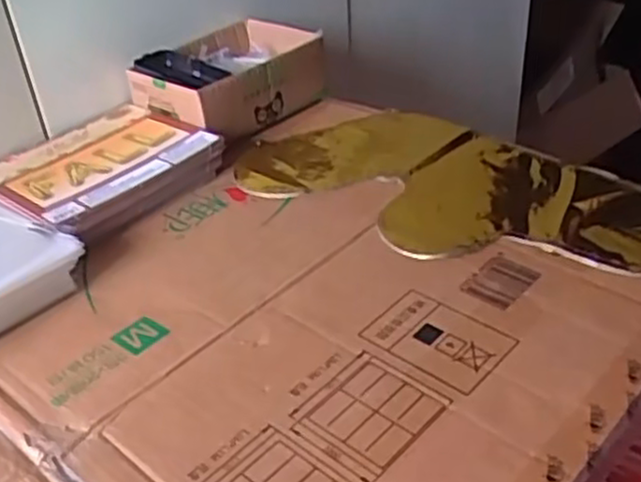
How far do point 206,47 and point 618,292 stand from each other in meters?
0.565

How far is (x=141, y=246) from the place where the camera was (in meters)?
0.658

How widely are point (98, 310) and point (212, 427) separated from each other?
16.5 cm

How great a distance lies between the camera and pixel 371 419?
468 mm

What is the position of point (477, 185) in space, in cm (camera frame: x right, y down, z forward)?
(14.8, -5.2, 71.6)

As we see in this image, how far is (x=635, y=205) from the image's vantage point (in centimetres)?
66.5

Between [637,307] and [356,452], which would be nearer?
[356,452]

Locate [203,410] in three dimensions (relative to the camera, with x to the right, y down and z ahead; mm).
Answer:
(-76, 111, 479)

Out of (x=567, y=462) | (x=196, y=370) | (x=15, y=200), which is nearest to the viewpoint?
(x=567, y=462)

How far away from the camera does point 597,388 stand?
0.487m

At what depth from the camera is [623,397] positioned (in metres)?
0.482

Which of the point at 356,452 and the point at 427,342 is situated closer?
the point at 356,452

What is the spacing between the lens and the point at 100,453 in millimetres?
452

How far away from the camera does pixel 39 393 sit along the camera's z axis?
0.499 meters

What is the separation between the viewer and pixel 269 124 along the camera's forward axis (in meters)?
0.847

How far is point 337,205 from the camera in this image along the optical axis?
2.252 ft

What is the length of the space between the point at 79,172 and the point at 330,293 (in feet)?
0.986

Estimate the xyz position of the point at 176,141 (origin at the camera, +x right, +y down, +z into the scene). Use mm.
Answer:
(-145, -99, 749)

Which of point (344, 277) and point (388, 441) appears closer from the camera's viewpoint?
point (388, 441)

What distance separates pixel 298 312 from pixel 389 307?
0.222 ft

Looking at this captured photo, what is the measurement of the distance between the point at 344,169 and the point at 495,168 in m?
0.145

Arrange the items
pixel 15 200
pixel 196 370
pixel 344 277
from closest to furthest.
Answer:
pixel 196 370 → pixel 344 277 → pixel 15 200

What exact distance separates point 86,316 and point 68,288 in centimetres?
3.9
